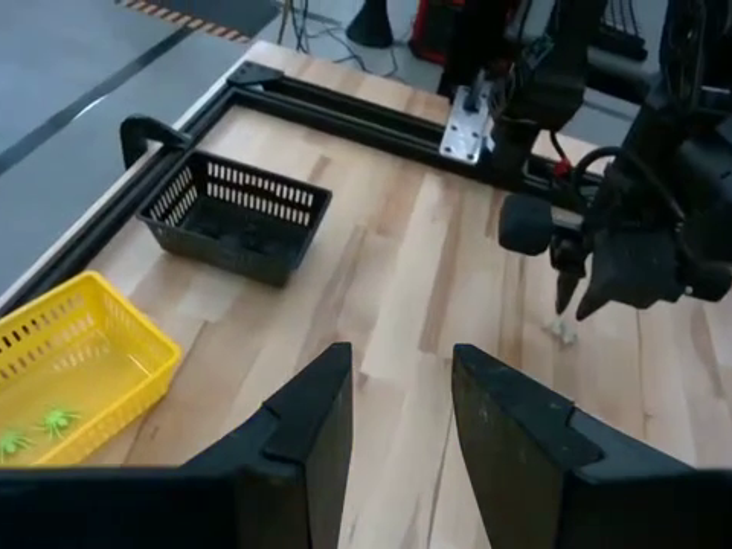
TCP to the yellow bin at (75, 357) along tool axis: 25.3 cm
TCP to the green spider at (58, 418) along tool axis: 20.8 cm
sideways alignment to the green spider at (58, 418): Left by 23.4 cm
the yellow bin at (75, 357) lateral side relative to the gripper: Left
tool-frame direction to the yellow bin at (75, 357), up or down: Down
